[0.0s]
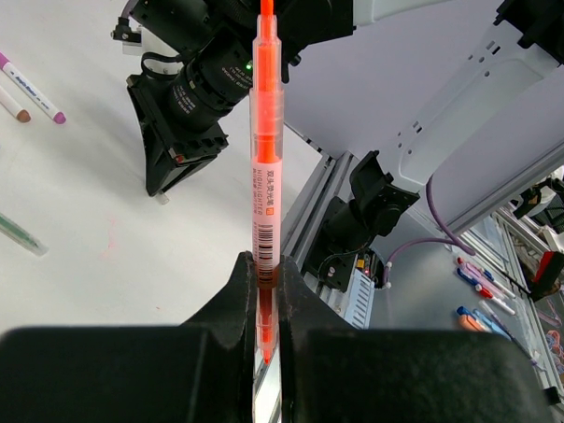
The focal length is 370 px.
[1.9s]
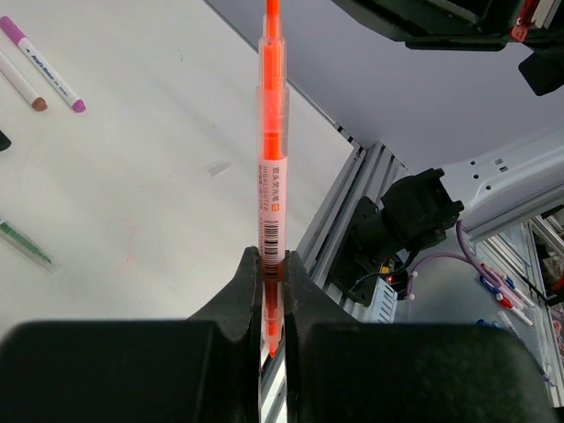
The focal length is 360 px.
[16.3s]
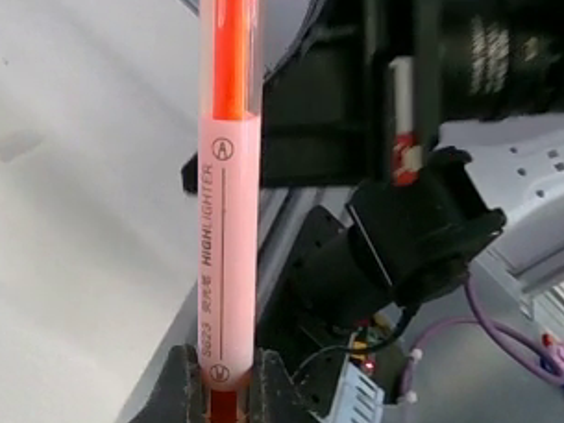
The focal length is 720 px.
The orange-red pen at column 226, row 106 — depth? 10.9 centimetres
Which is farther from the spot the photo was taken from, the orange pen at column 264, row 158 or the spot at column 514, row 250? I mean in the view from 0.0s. The spot at column 514, row 250
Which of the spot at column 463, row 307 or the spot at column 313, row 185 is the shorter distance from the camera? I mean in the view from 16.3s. The spot at column 313, row 185
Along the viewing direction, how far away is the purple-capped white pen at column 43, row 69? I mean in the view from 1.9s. 36.6 centimetres
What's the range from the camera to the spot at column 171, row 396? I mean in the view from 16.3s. 11.2 centimetres
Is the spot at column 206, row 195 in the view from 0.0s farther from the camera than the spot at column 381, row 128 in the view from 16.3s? Yep
